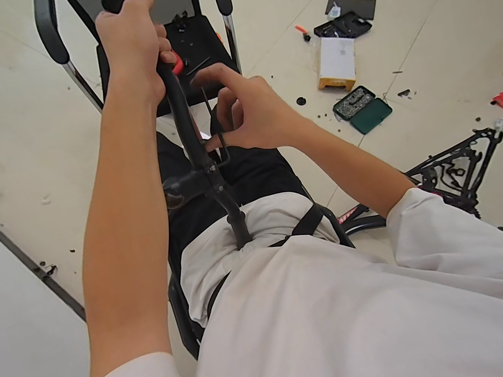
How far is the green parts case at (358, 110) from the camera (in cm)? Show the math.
Edges: (338, 120), (370, 90)
True size ≈ 24.8 cm
Size in pixels = √((370 - 338)² + (120 - 90)²) = 44 px
Focal length ≈ 220 px
Depth = focal length × true size / size in pixels = 220 × 24.8 / 44 = 124.0 cm
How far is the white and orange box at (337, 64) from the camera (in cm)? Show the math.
Edges: (348, 38), (348, 91)
True size ≈ 32.1 cm
Size in pixels = 91 - 38 = 53 px
Depth = focal length × true size / size in pixels = 220 × 32.1 / 53 = 133.2 cm
